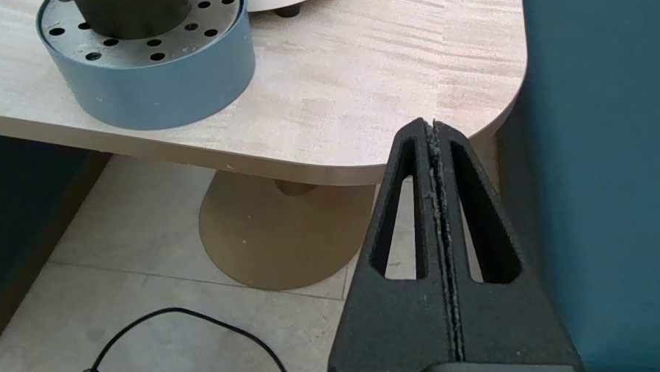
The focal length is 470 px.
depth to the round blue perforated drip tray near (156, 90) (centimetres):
27.6
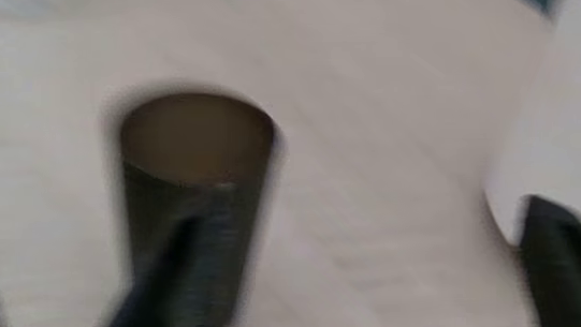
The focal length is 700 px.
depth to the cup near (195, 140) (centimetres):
35.2
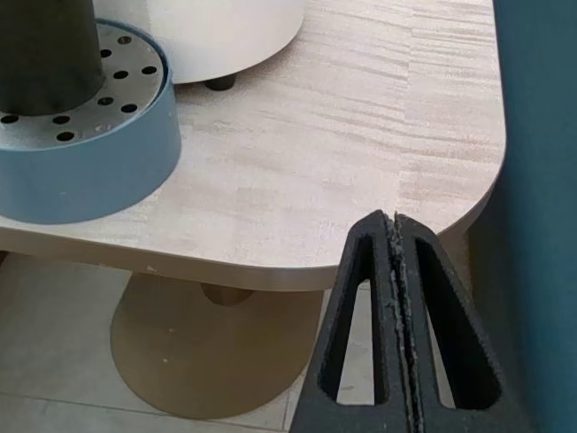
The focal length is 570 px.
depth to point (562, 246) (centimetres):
63.3
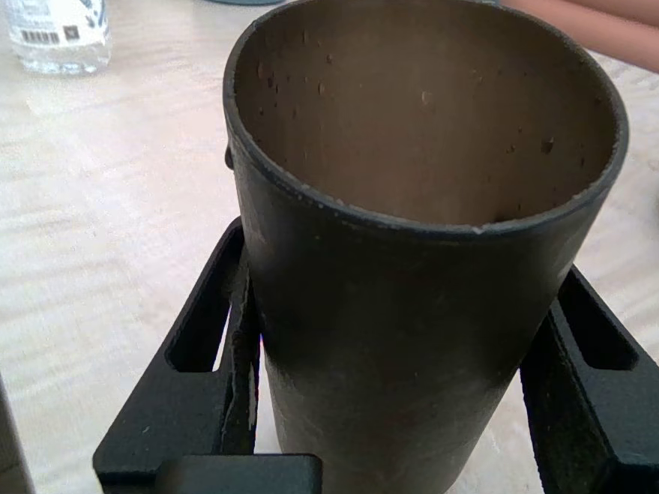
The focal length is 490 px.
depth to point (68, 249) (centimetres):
23.4
